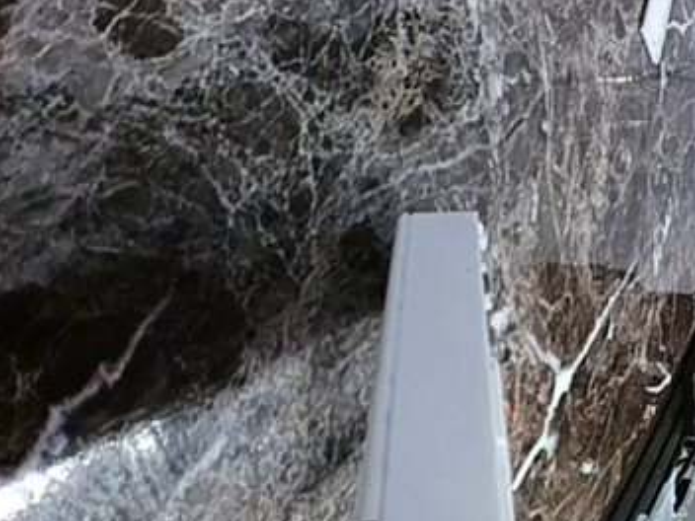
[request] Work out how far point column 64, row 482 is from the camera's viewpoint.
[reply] About 0.12 m.
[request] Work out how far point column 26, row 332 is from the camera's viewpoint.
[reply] About 0.11 m.
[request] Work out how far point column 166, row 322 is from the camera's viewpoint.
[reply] About 0.13 m.
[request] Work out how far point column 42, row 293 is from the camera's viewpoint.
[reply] About 0.11 m.
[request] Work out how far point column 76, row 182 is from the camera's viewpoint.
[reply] About 0.12 m.
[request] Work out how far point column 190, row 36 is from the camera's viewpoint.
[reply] About 0.13 m.
